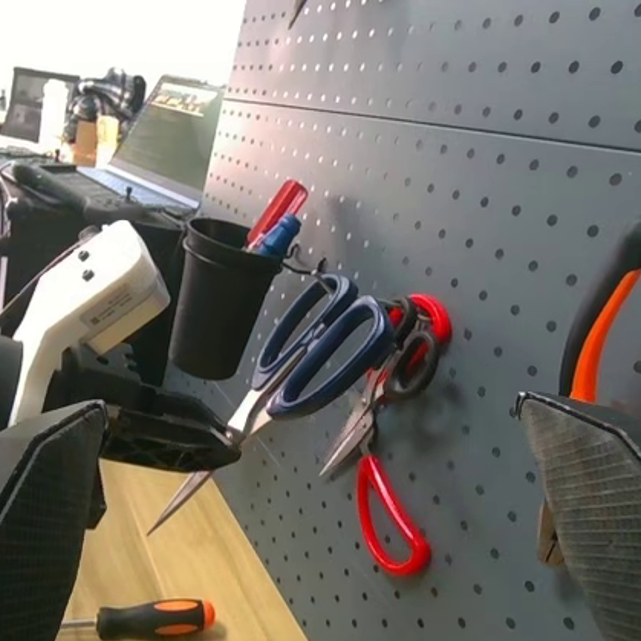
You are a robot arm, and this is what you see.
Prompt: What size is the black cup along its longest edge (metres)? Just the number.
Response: 0.13

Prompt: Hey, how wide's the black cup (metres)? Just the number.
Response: 0.07

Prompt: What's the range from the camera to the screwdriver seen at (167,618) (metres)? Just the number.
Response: 0.43

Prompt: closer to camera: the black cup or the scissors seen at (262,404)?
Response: scissors

